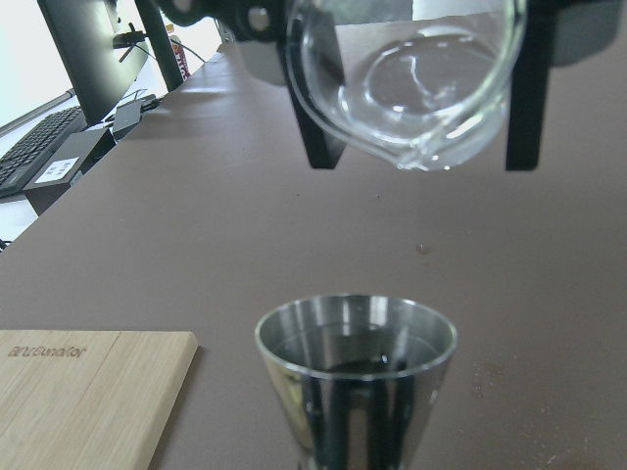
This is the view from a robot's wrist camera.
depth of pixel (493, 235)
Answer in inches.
Looks like 16.8 inches.
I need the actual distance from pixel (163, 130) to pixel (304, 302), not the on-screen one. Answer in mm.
The distance is about 724 millimeters.
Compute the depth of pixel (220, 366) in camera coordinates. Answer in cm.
It's roughly 35.3 centimeters from the lens.
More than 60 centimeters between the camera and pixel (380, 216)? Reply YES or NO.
NO.
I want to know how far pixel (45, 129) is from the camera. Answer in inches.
Looks like 44.1 inches.
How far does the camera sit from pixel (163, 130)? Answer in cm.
Somewhere near 77.2 centimeters.
